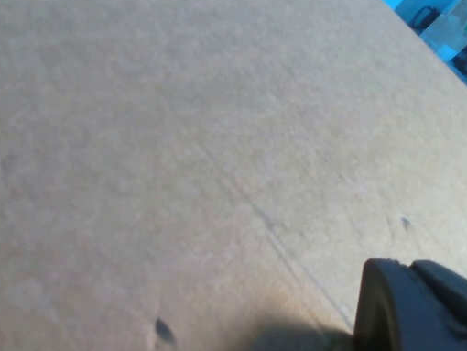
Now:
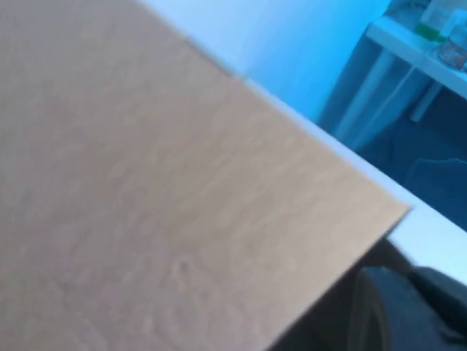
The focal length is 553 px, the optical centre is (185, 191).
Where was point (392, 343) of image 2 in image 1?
on the gripper
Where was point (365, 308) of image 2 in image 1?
on the gripper
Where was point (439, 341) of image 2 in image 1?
on the gripper
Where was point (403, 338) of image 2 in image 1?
on the gripper
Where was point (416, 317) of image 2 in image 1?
on the gripper
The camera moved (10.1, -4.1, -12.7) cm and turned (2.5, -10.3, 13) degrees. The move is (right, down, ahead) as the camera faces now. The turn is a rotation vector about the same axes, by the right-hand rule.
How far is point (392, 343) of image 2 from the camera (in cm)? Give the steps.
Same point in image 1: it moves with the camera, so can't triangulate
Depth ≈ 8.4 cm
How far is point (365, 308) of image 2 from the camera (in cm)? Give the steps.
Same point in image 1: it moves with the camera, so can't triangulate
Depth ≈ 10.7 cm
